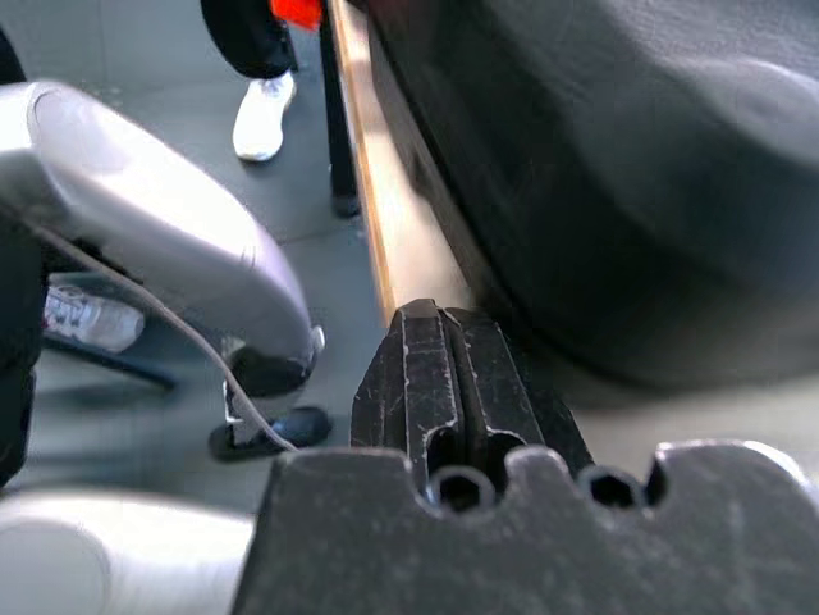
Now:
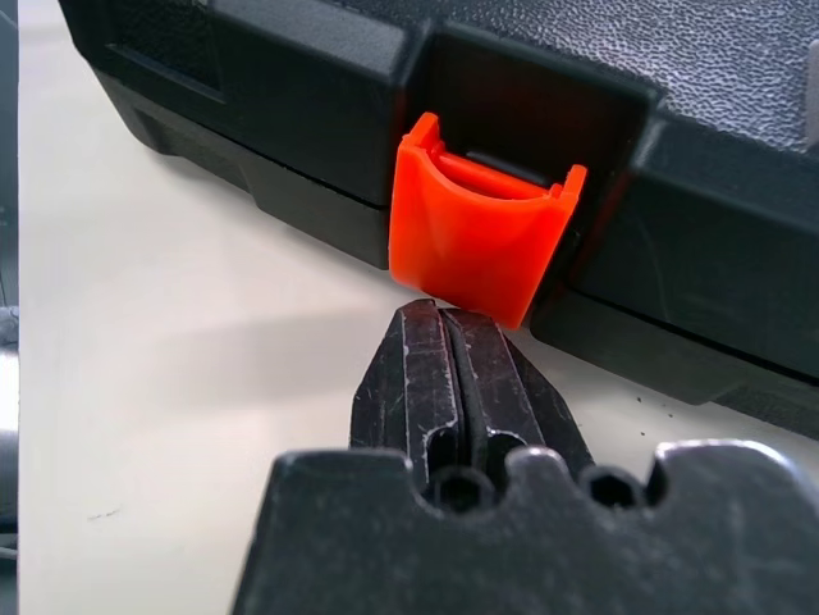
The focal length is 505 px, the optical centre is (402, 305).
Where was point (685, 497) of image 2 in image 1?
on the gripper
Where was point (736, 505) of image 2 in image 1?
on the gripper
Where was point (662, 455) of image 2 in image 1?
on the gripper
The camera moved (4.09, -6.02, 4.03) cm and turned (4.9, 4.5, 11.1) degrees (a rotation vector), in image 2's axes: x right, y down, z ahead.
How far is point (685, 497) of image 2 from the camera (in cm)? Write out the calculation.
Match in image 1: it moves with the camera, so can't triangulate
Depth ~ 4.9 cm
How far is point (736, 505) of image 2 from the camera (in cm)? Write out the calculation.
Match in image 1: it moves with the camera, so can't triangulate
Depth ~ 4.8 cm
